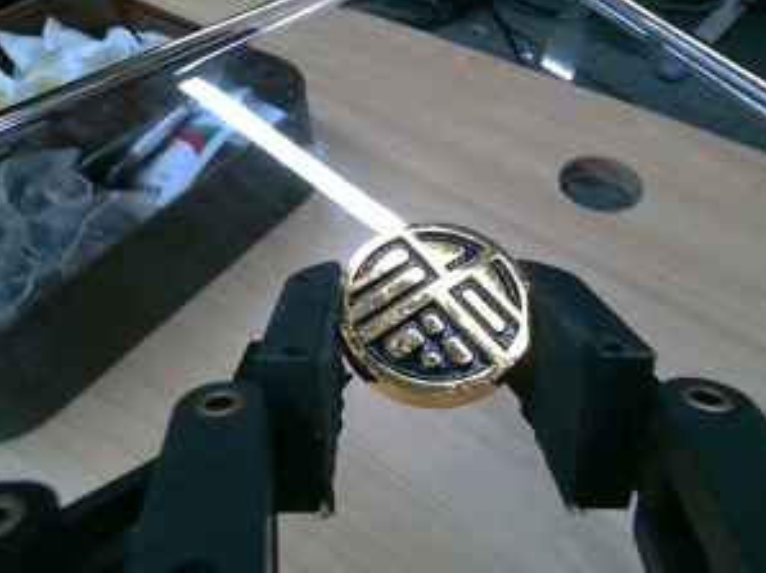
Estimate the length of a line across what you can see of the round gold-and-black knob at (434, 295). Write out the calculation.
Physical span: about 3.1 cm
Edge pixels: (434, 224), (434, 407)
Apparent span = 407 - 224 = 183 px
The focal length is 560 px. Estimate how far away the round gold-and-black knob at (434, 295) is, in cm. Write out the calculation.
Depth = focal length * physical span / apparent span = 560 * 3.1 / 183 = 9.5 cm
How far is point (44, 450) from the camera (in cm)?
25.2
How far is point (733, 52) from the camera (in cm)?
156.6
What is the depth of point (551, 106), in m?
0.392
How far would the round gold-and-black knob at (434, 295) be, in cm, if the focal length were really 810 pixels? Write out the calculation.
Depth = focal length * physical span / apparent span = 810 * 3.1 / 183 = 13.7 cm
